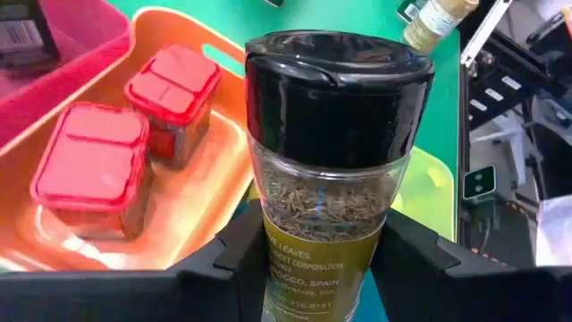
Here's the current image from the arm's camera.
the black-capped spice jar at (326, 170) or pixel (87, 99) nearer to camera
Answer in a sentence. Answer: For the black-capped spice jar at (326, 170) versus pixel (87, 99), closer to the camera is the black-capped spice jar at (326, 170).
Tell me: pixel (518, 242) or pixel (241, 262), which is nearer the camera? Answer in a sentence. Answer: Of pixel (241, 262) and pixel (518, 242), the one nearer the lens is pixel (241, 262).
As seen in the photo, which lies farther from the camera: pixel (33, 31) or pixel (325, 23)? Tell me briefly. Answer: For pixel (33, 31) versus pixel (325, 23), the deeper object is pixel (325, 23).
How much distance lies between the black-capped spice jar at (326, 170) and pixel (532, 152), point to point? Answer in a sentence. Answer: From the black-capped spice jar at (326, 170) to pixel (532, 152) it is 2.749 m.
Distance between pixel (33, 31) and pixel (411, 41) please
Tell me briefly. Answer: From pixel (33, 31) to pixel (411, 41) it is 0.492 m.
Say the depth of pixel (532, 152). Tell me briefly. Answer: The range from the camera to pixel (532, 152) is 2.132 m.
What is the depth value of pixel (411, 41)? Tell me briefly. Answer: The distance between the lens and pixel (411, 41) is 0.484 m.
